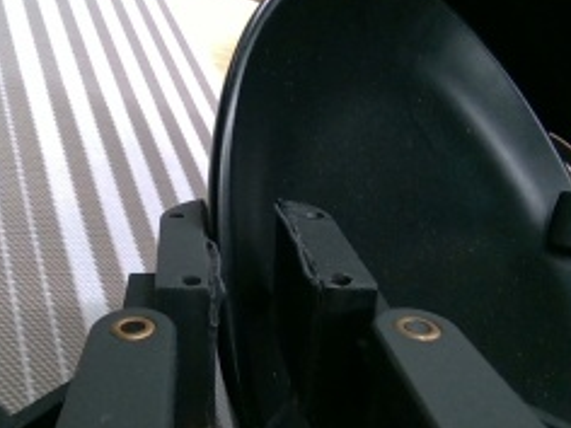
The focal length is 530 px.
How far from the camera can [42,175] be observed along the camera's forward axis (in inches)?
8.56

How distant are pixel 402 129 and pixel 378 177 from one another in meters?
0.03

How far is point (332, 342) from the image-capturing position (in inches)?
3.14

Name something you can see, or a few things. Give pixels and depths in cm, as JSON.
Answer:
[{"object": "plate", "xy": [395, 170], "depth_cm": 20.7}]

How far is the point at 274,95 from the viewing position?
0.17 m

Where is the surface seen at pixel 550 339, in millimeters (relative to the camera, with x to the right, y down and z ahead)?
(98, 48, 218)

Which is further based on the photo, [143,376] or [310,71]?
[310,71]

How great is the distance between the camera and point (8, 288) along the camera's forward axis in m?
0.17

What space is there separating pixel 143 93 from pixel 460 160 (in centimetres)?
18.0

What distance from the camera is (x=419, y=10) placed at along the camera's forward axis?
22.1cm

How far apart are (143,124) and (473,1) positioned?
1.50 meters

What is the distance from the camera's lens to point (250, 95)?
0.15m

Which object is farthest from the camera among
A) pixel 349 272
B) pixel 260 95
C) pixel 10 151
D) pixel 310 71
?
pixel 10 151

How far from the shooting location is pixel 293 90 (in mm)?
173

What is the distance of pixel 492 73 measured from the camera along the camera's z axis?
9.46 inches

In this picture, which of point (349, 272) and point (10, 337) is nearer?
point (349, 272)

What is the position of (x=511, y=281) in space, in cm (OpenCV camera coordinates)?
(8.6, 2.6, 22.1)

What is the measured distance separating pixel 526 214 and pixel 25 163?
0.701 ft
